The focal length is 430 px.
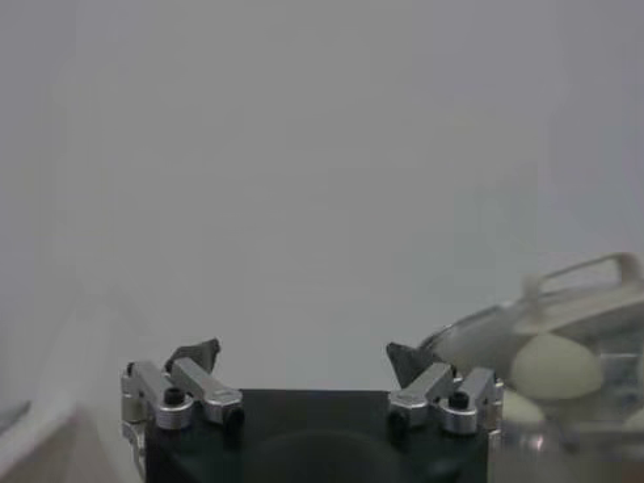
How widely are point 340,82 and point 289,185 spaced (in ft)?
0.574

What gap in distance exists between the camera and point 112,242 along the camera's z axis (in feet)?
2.118

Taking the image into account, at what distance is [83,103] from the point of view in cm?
64.4

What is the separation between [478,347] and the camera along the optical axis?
491 mm

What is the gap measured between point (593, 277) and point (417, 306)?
259 millimetres

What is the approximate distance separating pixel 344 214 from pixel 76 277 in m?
0.427

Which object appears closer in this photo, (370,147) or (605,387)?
(605,387)

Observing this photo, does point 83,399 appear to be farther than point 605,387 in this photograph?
Yes

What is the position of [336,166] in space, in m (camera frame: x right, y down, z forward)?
(0.021, -0.114, 0.658)

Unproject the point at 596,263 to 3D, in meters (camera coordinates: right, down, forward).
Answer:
(0.402, 0.032, 0.664)

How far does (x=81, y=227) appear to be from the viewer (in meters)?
0.644

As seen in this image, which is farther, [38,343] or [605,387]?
[38,343]

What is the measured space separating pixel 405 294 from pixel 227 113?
15.20 inches

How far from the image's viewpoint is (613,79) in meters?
0.657

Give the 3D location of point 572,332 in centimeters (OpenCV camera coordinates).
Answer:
(26.7, 9.8, 48.1)

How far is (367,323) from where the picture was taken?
658mm

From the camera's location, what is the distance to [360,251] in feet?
2.162

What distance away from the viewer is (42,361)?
0.640 metres

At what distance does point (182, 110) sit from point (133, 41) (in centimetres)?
13.5

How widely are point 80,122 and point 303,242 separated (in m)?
0.395

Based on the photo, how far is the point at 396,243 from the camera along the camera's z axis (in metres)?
0.661
